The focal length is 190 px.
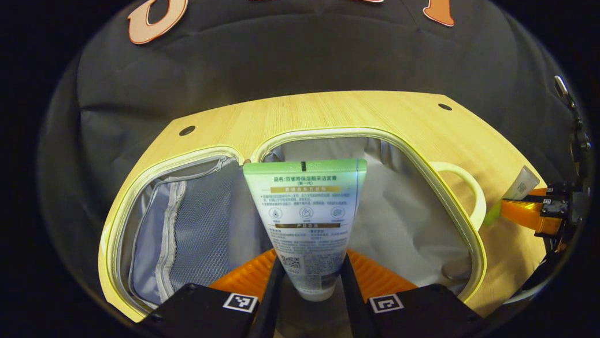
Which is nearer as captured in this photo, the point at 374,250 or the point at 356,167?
the point at 356,167

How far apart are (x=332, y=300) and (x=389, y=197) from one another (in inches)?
6.70

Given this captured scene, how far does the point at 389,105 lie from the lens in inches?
18.66

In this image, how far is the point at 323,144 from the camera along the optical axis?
277 mm

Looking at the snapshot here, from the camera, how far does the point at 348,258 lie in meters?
0.113

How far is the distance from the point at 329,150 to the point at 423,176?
0.147m

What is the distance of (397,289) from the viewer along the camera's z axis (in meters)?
0.068

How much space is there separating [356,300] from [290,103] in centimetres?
55.6

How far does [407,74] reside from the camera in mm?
502

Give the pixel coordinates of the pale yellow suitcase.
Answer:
(467,231)

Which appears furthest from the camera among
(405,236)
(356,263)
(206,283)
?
(405,236)

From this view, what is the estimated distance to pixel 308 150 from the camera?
284mm

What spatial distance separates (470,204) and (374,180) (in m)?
0.184

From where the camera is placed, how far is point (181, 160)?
0.263m

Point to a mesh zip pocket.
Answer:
(192,231)

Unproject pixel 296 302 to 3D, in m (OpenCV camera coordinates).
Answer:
(-0.006, 0.139, 0.127)

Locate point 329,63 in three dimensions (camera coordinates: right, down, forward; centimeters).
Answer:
(8.4, -36.3, 47.4)

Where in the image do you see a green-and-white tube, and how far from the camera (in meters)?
[308,219], 0.083 meters

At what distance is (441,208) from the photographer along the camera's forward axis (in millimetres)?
169

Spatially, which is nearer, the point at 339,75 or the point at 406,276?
the point at 406,276
